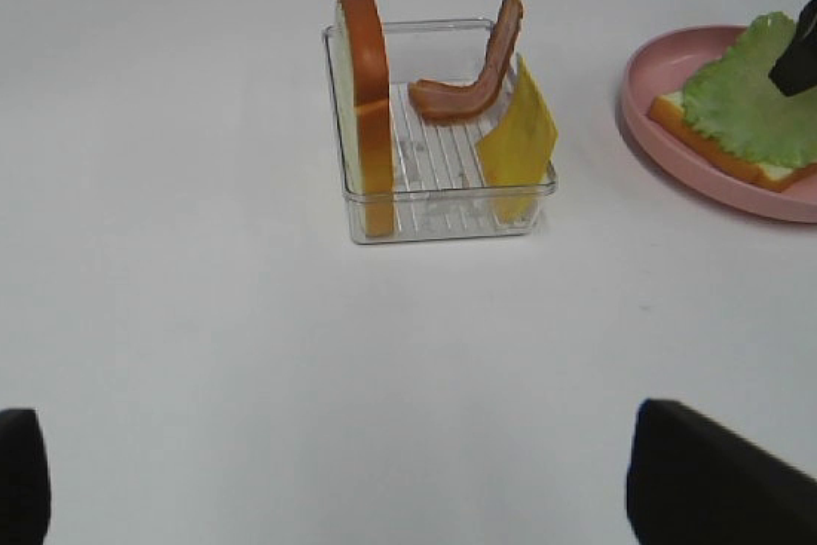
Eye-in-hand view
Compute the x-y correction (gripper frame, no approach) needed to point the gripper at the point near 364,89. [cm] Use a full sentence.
The horizontal and vertical correction to target the point near 364,89 is 1.9 centimeters right and 1.7 centimeters up.

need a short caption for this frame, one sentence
Sandwich ingredients in a clear bin beside a pink plate on a white table.

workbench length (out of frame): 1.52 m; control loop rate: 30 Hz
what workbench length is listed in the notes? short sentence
The workbench length is listed as 1.52 m.

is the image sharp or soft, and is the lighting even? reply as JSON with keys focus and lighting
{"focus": "slightly soft", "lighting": "fairly even"}

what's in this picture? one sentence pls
A white surface holds a clear bin with bread, a bacon-like strip and a yellow slice, next to a pink plate with lettuce on bread, and dark gripper parts show at the edges.

